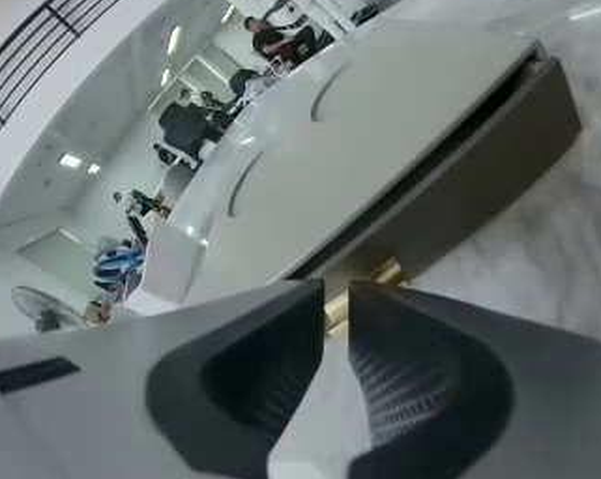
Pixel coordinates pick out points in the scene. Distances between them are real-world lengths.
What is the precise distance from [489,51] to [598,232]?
0.09 m

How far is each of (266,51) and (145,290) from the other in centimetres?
358.9

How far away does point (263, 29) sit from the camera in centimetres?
301.3

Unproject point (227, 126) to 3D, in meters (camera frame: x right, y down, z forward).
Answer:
(-0.931, -1.330, 3.246)

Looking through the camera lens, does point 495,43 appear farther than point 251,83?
No

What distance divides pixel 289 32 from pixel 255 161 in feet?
12.86

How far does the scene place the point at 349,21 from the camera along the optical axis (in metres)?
2.32

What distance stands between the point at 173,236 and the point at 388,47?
15.41 inches

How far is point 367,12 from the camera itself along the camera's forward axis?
2675 mm

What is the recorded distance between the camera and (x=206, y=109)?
2.96m

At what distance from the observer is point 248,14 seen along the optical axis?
348.8cm

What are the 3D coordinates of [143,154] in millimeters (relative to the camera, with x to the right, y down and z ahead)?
(-4012, -1890, 6575)

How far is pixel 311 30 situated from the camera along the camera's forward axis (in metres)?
2.93

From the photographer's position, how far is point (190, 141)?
2803 mm

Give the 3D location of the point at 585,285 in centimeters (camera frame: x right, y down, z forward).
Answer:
(10.3, 2.6, 7.9)

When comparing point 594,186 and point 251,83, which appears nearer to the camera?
point 594,186

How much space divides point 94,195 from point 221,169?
24.106 feet

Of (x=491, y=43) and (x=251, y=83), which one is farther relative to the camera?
(x=251, y=83)

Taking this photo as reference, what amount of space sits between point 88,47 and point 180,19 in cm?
220.2

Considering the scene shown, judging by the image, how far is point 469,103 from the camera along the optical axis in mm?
82

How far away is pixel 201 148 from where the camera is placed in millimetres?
2735
